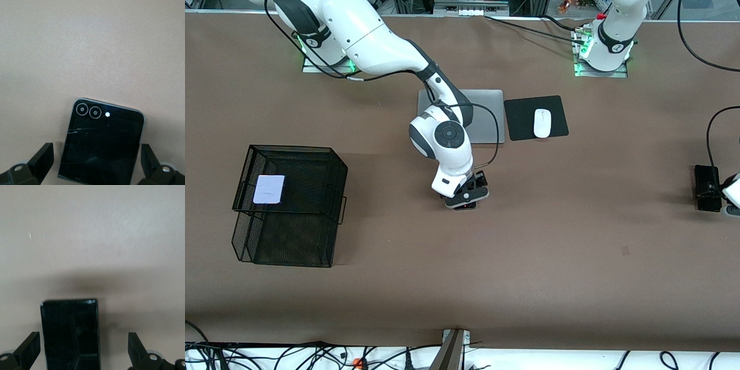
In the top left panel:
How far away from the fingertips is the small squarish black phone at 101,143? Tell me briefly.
The small squarish black phone at 101,143 is located 1.4 centimetres from the end effector's fingertips.
